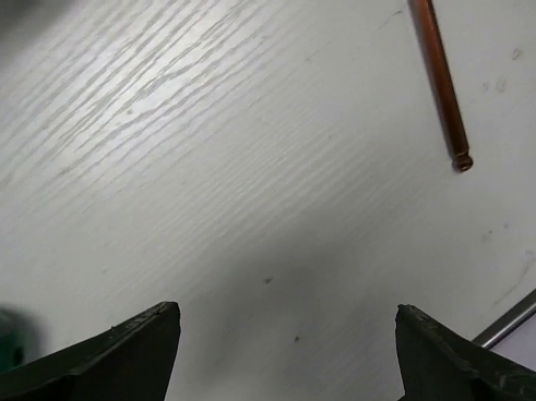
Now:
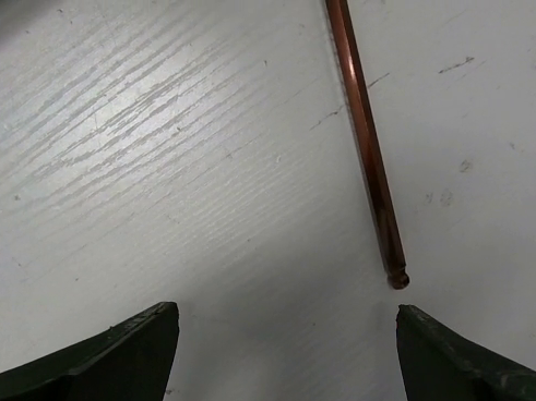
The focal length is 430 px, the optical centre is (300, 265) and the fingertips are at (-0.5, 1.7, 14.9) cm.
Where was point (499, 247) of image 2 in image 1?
out of view
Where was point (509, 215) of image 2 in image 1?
out of view
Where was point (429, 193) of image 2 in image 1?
[486, 82]
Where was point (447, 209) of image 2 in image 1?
[502, 95]
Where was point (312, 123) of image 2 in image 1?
[380, 23]
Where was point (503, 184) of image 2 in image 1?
out of view
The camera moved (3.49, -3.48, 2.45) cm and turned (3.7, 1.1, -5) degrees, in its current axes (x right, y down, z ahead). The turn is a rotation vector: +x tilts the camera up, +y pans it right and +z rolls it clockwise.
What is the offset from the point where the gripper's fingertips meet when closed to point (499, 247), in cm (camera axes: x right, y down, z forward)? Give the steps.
Same point in image 1: out of view, so can't triangulate
Estimated depth ≈ 19.0 cm
Right of the camera = (x − centre x) × depth / focal length = (499 − 300) × 19.0 / 430 = 8.8 cm
Down from the camera = (y − centre y) × depth / focal length = (247 − 265) × 19.0 / 430 = -0.8 cm
Offset = (right, down, depth) − fingertips = (8.8, -0.8, 19.0) − (-0.5, 1.7, 14.9) = (9.3, -2.5, 4.1) cm
Between the fingers? no
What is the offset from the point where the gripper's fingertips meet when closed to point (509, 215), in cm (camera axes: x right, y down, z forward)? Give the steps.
Same point in image 1: out of view, so can't triangulate
Estimated depth ≈ 18.8 cm
Right of the camera = (x − centre x) × depth / focal length = (509 − 300) × 18.8 / 430 = 9.1 cm
Down from the camera = (y − centre y) × depth / focal length = (215 − 265) × 18.8 / 430 = -2.2 cm
Offset = (right, down, depth) − fingertips = (9.1, -2.2, 18.8) − (-0.5, 1.7, 14.9) = (9.6, -3.9, 3.9) cm
Between the fingers? no
